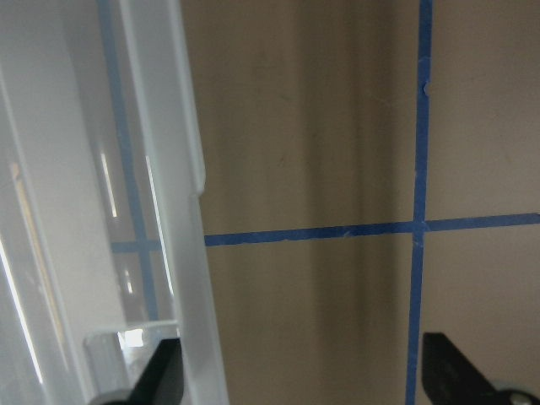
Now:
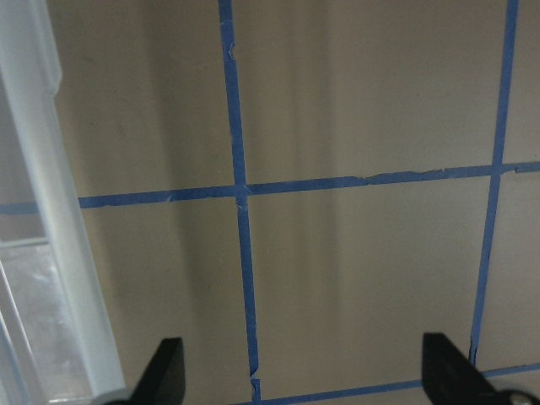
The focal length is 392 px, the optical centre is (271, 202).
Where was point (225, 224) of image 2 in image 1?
[399, 261]
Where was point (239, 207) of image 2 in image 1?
[415, 244]
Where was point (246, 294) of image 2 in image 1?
[411, 332]
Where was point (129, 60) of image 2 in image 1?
[325, 98]
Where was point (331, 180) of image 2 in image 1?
[511, 218]
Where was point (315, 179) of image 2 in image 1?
[496, 216]
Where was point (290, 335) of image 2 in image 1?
hidden
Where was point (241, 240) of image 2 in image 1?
[413, 276]
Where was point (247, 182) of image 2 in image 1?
[426, 218]
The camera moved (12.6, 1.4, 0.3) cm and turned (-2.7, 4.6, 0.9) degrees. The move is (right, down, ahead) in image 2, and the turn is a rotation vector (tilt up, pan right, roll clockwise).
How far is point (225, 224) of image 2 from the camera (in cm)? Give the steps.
Same point in image 1: (399, 261)
Lens distortion: small
Without the rotation = (399, 261) rotated by (2.7, -4.6, -0.9) degrees = (365, 239)
Shift in x = 365 - 225 = 140 px
Pixels from centre = 365 - 271 = 94 px
Depth = (focal length * move right - pixels from centre * move ahead) / shift = (392 * 12.6 - 94 * 0.3) / 140 = (4939.2 - 28.2) / 140 = 4911 / 140 = 35.1 cm
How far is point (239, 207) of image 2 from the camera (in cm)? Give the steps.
Same point in image 1: (415, 244)
Lens distortion: small
Without the rotation = (415, 244) rotated by (2.7, -4.6, -0.9) degrees = (380, 223)
Shift in x = 380 - 239 = 141 px
Pixels from centre = 380 - 271 = 109 px
Depth = (focal length * move right - pixels from centre * move ahead) / shift = (392 * 12.6 - 109 * 0.3) / 141 = (4939.2 - 32.7) / 141 = 4906.5 / 141 = 34.8 cm
